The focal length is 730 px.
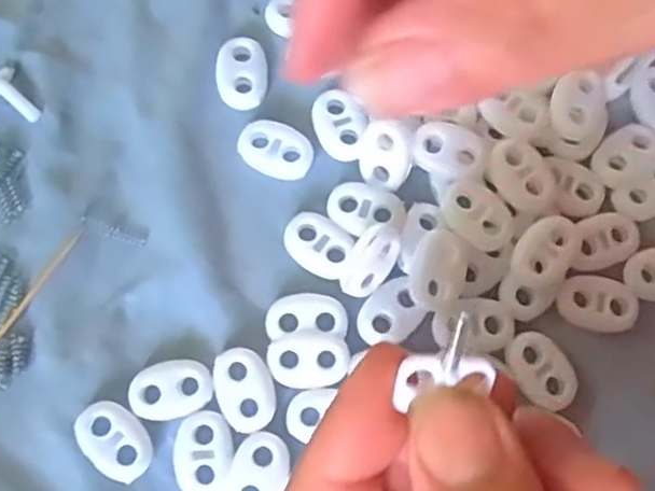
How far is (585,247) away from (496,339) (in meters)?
0.039

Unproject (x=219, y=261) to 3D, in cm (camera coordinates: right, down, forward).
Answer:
(-3.1, 0.4, 20.7)

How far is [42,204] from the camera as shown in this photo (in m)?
0.212

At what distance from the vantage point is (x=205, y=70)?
22.1cm

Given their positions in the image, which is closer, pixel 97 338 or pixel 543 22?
pixel 543 22

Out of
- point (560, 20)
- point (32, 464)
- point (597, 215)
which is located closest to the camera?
point (560, 20)

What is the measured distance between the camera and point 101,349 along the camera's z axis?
20.1cm

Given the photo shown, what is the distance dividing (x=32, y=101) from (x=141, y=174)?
0.040 m

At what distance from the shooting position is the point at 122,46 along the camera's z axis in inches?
8.83

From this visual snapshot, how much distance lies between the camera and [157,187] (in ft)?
0.694

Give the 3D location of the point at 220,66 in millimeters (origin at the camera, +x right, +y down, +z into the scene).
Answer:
(-32, -54, 220)

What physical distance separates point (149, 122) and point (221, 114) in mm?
21

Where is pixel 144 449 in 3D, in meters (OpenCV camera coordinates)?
(-0.048, 0.054, 0.193)

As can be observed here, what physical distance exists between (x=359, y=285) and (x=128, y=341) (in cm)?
6.5

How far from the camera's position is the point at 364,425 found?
0.439ft

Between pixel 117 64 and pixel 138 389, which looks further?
pixel 117 64

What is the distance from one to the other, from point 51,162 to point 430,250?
4.44 inches

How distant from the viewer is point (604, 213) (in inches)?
8.44

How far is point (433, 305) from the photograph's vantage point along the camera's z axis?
198 millimetres

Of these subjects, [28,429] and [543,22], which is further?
[28,429]

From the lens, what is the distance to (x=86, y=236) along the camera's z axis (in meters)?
0.209

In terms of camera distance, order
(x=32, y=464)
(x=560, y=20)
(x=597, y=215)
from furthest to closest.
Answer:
(x=597, y=215)
(x=32, y=464)
(x=560, y=20)

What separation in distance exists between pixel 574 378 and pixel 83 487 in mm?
134
